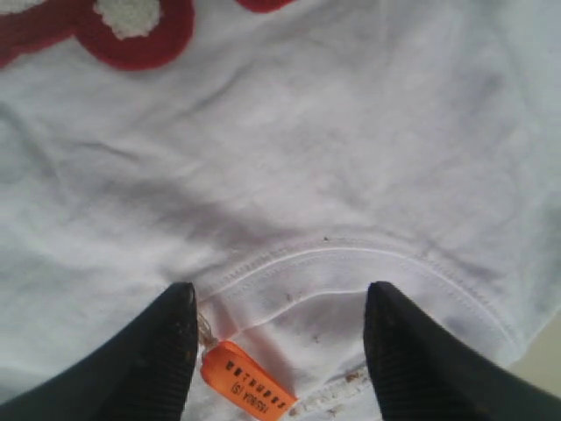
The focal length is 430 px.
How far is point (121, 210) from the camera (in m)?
0.14
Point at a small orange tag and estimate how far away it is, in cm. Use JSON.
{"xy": [243, 383], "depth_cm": 14.3}
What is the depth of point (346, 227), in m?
0.16
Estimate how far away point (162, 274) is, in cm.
14.5
